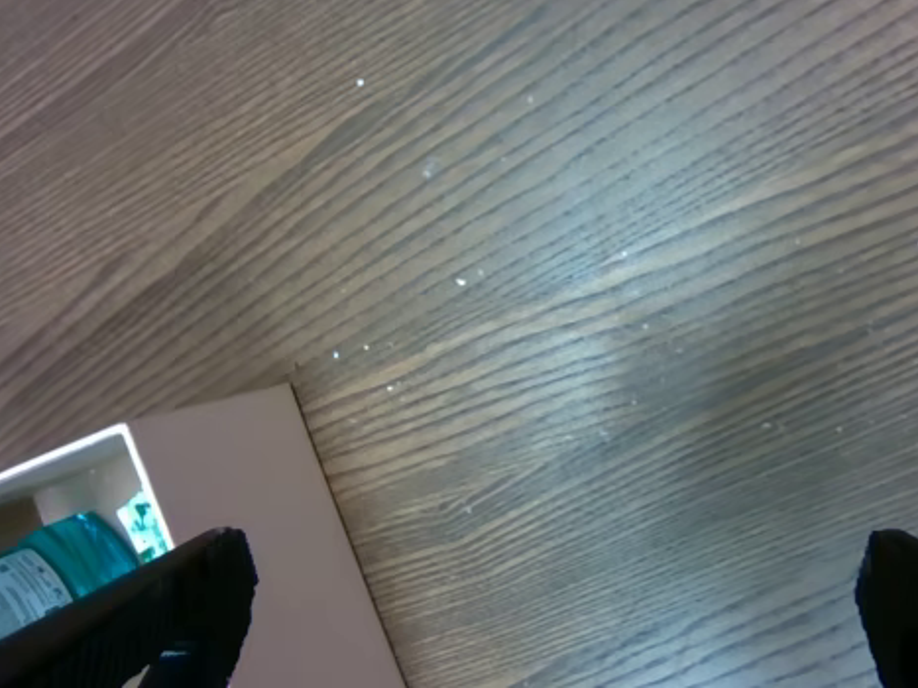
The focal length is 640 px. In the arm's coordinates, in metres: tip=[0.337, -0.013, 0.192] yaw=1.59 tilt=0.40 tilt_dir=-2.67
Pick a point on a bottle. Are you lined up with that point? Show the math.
Bottle: at (73, 557)
Spot straight below the gripper: (631, 379)
Error right in the picture: about -0.285 m
Error up in the picture: about -0.100 m
Picture right, in the arm's axes = (cos(yaw), sin(yaw)) = (cos(1.59), sin(1.59)) = (-0.019, 1.000)
Picture up, in the arm's axes = (-sin(yaw), cos(yaw)) = (-1.000, -0.019)
Move = error right * picture right + error up * picture up = -0.285 * (-0.019, 1.000) + (-0.100) * (-1.000, -0.019) = (0.105, -0.283) m
Goal = tip + move = (0.337, -0.013) + (0.105, -0.283) = (0.442, -0.296) m
Distance to move = sqrt(0.105^2 + (-0.283)^2) = 0.302 m
Lined up (within 0.02 m)? 0.302 >= 0.02, so no
